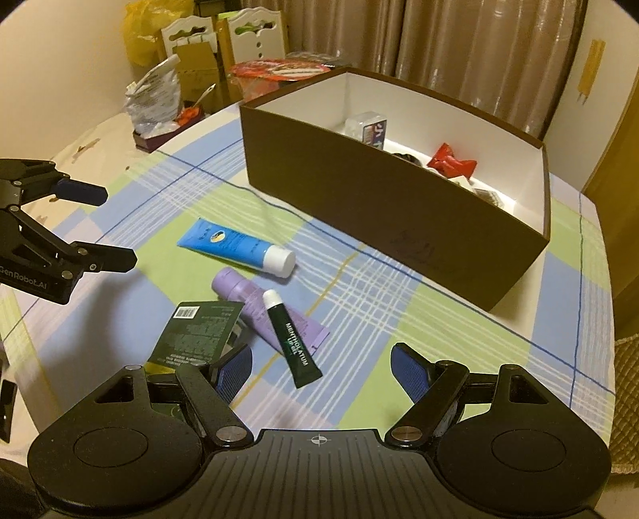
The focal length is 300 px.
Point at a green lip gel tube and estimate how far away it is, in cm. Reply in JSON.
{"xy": [304, 370], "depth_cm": 23.1}
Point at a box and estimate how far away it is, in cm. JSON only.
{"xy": [473, 247], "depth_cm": 23.8}
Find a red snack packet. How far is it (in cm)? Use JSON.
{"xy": [442, 161], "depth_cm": 40.2}
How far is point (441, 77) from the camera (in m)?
1.124
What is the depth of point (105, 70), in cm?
96.7
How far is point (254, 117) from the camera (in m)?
0.286
